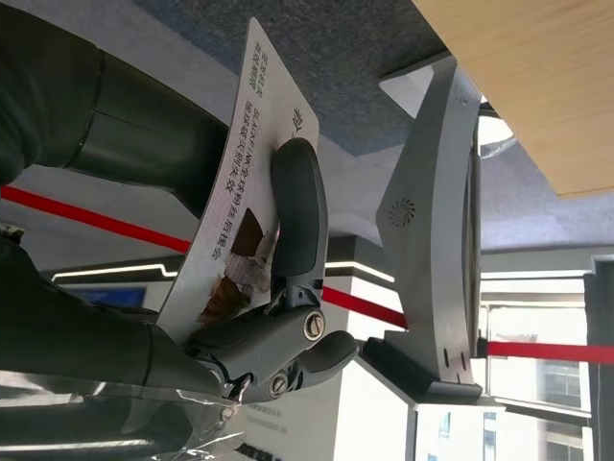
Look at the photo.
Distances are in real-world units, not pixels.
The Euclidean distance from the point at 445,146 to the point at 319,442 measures 2.3 metres.
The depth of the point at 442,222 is 1.2 metres.
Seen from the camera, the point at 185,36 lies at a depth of 1.4 metres.
